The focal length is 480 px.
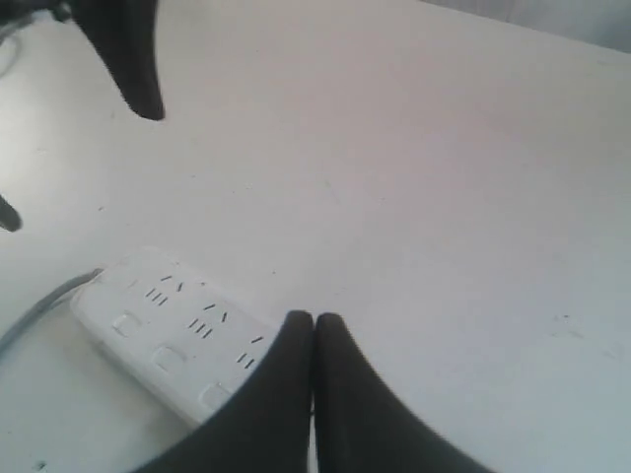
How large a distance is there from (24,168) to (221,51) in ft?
0.898

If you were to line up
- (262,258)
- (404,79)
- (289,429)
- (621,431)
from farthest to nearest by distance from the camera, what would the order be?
(404,79)
(262,258)
(621,431)
(289,429)

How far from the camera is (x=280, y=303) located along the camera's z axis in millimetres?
349

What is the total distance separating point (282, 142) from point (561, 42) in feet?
1.199

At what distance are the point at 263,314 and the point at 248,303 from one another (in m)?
0.018

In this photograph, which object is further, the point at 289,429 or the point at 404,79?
the point at 404,79

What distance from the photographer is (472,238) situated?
37.8 centimetres

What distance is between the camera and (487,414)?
0.286 m

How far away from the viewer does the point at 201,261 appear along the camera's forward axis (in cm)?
38.1

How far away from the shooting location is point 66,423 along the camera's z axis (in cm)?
30.2

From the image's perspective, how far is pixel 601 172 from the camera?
42.1cm

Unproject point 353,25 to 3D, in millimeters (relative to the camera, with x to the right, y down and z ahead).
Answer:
(52, -256, 657)

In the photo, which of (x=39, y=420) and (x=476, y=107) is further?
(x=476, y=107)

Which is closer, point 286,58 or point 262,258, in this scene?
point 262,258

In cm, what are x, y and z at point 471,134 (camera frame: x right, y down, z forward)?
(15.1, -7.8, 46.8)

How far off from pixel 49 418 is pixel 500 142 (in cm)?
42.0

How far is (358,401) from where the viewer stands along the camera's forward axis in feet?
0.257

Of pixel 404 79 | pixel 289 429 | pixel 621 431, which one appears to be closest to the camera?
pixel 289 429

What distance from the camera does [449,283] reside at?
1.154ft

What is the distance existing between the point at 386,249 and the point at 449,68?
11.12 inches

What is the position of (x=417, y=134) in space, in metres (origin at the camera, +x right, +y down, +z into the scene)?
(0.100, -0.079, 0.475)

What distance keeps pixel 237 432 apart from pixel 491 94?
0.515 m

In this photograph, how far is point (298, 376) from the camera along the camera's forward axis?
86mm
